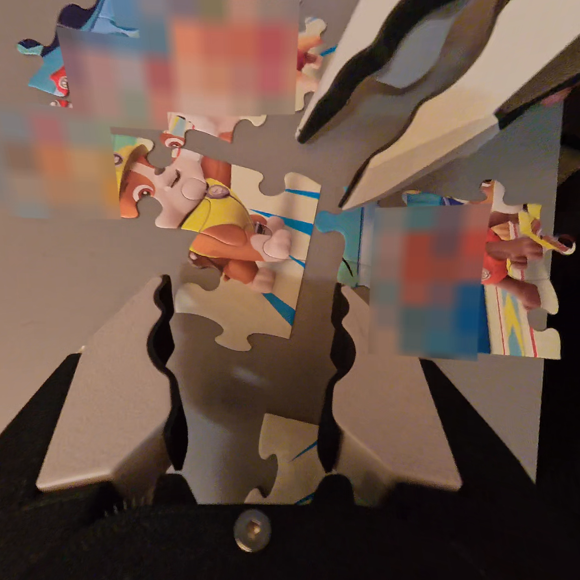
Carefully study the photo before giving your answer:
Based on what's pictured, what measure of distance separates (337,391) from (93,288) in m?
0.13

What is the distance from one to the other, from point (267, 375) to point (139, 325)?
74mm

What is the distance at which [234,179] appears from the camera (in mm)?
178

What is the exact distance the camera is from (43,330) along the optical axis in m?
0.14

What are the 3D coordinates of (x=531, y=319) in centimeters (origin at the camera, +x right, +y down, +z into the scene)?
(12.7, 1.8, 18.5)

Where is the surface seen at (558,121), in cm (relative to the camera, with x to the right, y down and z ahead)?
(16.2, -10.1, 22.5)

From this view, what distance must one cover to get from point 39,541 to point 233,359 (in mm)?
108

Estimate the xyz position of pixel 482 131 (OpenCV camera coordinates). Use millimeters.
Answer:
(66, -55, 126)

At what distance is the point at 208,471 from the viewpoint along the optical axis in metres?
0.14

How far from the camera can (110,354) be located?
0.08 meters

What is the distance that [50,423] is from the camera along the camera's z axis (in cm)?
6.3

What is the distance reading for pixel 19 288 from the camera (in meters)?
0.14

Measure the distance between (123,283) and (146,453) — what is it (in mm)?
113

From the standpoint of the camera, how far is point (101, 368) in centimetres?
7.9

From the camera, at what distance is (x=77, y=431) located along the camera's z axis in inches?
2.45

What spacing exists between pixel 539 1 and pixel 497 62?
1.6cm

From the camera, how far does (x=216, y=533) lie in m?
0.05

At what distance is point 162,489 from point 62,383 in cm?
4.2
